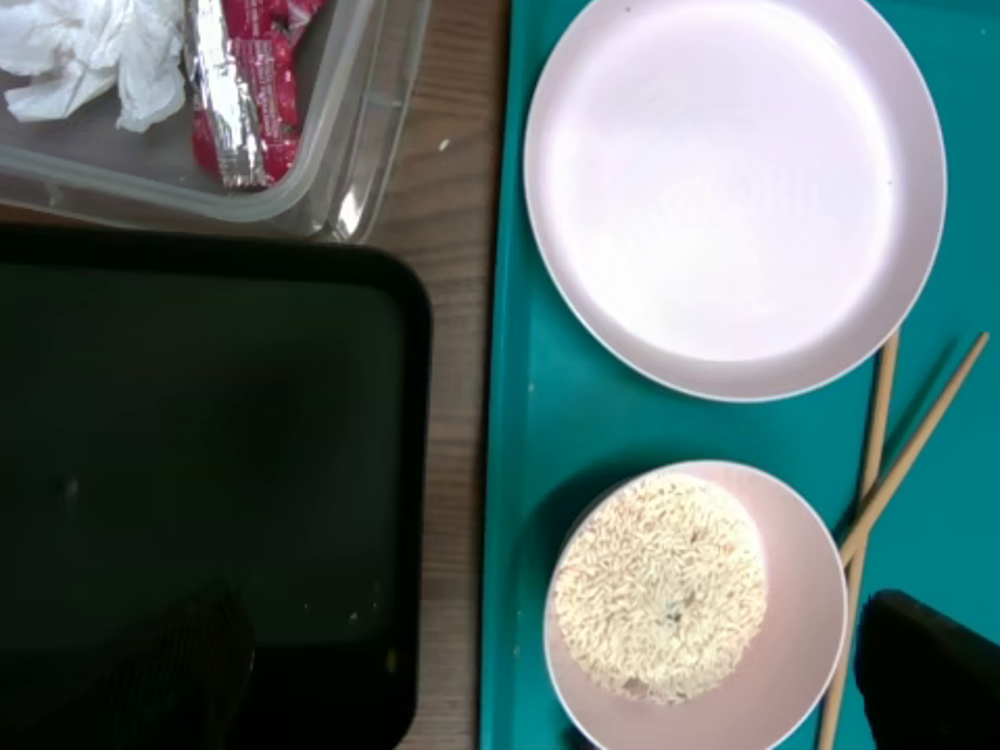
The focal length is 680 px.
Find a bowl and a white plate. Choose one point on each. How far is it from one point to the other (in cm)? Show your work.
Bowl: at (752, 709), depth ≈ 27.1 cm
White plate: at (733, 155), depth ≈ 29.4 cm
Offset in the image plane ≈ 23.0 cm
Depth offset = 29.4 − 27.1 = 2.3 cm
Straight-line distance = √(offset in the image plane² + depth offset²) = √(23.0² + 2.3²) = 23.1 cm
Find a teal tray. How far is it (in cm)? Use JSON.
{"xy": [994, 531], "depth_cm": 33.0}
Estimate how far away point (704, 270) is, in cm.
29.3
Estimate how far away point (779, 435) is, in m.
0.306
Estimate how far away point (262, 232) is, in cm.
23.8
